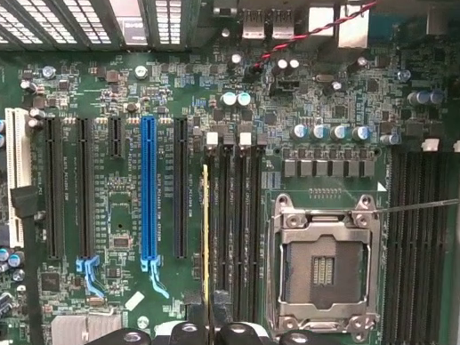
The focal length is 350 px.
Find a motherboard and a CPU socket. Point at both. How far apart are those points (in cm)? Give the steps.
Motherboard: pixel (190, 173), depth ≈ 22.6 cm
CPU socket: pixel (323, 252), depth ≈ 23.0 cm
Difference in the image plane ≈ 10.1 cm
Depth difference = 23.0 − 22.6 = 0.4 cm
Distance = √(difference in the image plane² + depth difference²) = √(10.1² + 0.4²) = 10.1 cm
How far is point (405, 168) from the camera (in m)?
0.227
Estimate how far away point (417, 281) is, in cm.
23.3
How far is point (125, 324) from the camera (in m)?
0.234
